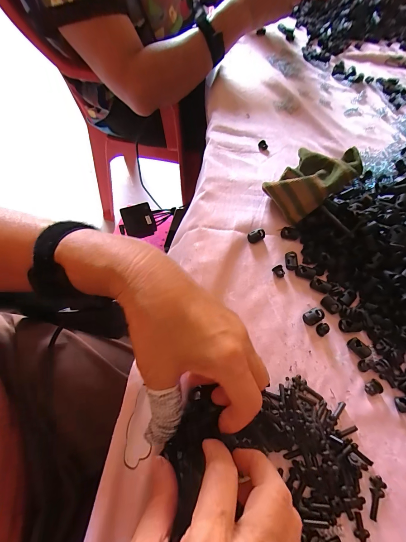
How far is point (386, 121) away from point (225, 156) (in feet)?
0.961

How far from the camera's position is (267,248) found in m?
0.318

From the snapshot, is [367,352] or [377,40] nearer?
[367,352]

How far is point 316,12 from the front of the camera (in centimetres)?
59.3

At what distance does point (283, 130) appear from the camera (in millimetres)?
420

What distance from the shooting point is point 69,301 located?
0.226 metres

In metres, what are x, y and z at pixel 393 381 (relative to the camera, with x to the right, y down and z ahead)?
(0.180, 0.105, 0.253)

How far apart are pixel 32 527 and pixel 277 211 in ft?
1.295

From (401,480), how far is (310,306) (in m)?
0.155

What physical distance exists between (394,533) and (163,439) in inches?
7.49

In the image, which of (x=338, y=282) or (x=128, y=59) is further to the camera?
(x=128, y=59)

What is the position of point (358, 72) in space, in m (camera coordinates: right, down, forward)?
(0.299, -0.382, 0.496)

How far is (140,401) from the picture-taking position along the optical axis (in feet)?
0.792

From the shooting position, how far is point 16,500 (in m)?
0.218

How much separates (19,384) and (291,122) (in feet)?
1.690

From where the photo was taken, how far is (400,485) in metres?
0.219

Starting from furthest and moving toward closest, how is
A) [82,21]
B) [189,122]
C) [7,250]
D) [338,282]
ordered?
[189,122]
[82,21]
[338,282]
[7,250]

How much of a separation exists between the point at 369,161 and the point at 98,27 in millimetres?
439

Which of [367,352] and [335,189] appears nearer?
[367,352]

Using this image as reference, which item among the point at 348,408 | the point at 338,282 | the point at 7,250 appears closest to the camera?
the point at 7,250

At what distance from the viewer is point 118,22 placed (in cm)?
36.5

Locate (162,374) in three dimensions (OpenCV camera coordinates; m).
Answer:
(-0.027, 0.069, 0.178)

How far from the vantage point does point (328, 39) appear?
0.545 meters
